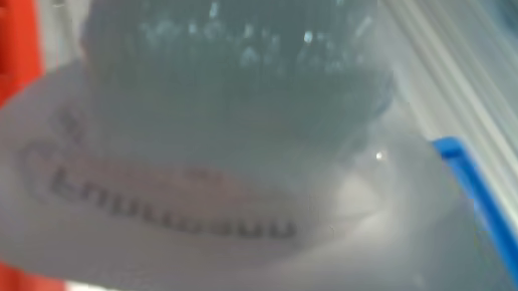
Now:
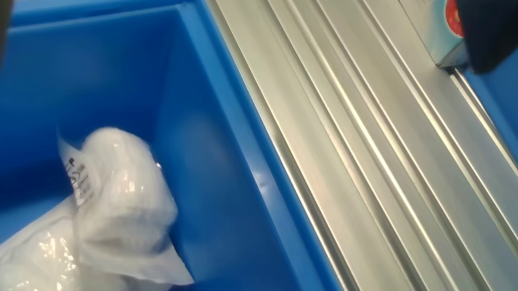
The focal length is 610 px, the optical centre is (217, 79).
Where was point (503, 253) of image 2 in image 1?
out of view
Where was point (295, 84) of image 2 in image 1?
[500, 200]
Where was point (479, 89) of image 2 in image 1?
out of view
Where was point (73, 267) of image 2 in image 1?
out of view
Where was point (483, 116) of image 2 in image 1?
out of view
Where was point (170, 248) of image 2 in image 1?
out of view
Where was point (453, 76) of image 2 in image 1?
out of view
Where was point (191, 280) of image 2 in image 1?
out of view
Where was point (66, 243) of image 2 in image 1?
out of view
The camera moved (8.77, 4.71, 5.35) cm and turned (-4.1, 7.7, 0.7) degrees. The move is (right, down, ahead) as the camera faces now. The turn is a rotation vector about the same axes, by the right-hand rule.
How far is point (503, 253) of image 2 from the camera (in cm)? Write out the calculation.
Match in image 1: out of view, so can't triangulate
Estimated depth ≈ 37.7 cm
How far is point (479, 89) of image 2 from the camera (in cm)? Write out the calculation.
Match in image 1: out of view, so can't triangulate
Estimated depth ≈ 44.6 cm
